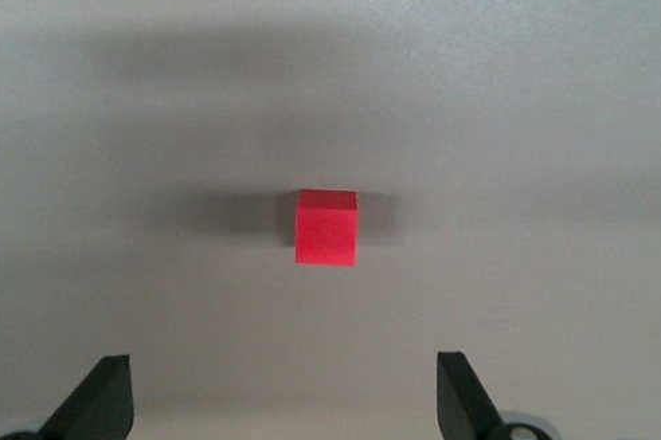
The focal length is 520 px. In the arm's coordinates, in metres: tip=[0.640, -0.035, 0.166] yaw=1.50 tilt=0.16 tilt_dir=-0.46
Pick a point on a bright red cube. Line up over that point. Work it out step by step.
Bright red cube: at (327, 227)
Going straight down, the gripper lands at: (312, 216)
Offset right in the image ≈ 0.008 m
Offset up in the image ≈ -0.006 m
Image right, in the arm's axes = (cos(yaw), sin(yaw)) = (cos(1.50), sin(1.50)) = (0.071, 0.997)
Image up, in the arm's axes = (-sin(yaw), cos(yaw)) = (-0.997, 0.071)
Move = offset right * image right + offset up * image up = 0.008 * (0.071, 0.997) + (-0.006) * (-0.997, 0.071) = (0.007, 0.008) m
Goal = tip + move = (0.640, -0.035) + (0.007, 0.008) = (0.647, -0.027) m
Distance to move = sqrt(0.007^2 + 0.008^2) = 0.011 m
Lined up already (within 0.02 m)? 0.011 < 0.02, so yes
